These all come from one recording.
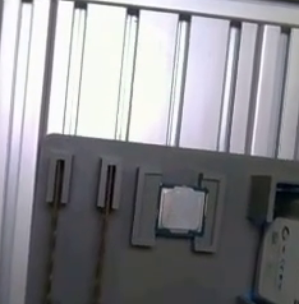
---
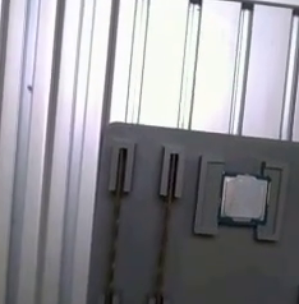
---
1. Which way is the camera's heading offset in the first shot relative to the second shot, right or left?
right
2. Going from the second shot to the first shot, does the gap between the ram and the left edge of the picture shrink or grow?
shrink
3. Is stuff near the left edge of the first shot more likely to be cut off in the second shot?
no
